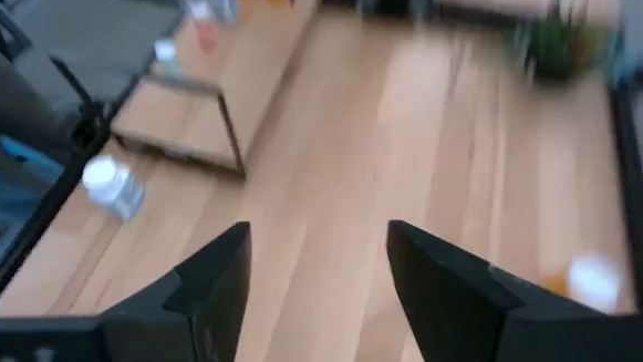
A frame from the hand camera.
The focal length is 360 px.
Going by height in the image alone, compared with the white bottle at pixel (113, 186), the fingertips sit lower.
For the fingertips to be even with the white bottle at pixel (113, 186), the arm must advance 0.293 m.
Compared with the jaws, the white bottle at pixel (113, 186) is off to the left.
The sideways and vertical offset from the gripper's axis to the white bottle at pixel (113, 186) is 0.221 m left and 0.106 m down.
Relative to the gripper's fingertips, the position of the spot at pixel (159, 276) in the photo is lower.
